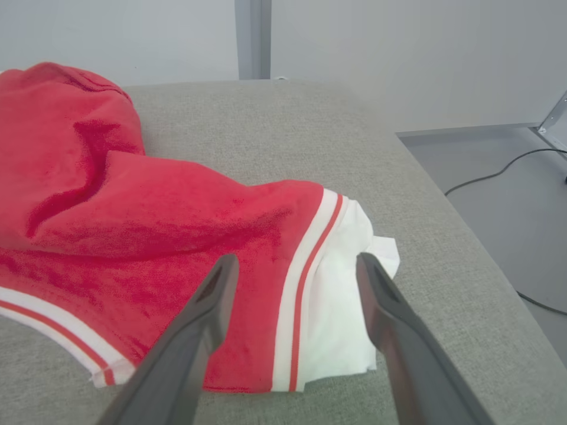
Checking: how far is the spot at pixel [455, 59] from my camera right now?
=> Maybe 0.657 metres.
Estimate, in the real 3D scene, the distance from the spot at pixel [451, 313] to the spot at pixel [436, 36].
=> approx 0.645 metres
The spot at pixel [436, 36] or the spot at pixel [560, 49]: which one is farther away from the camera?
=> It's the spot at pixel [560, 49].
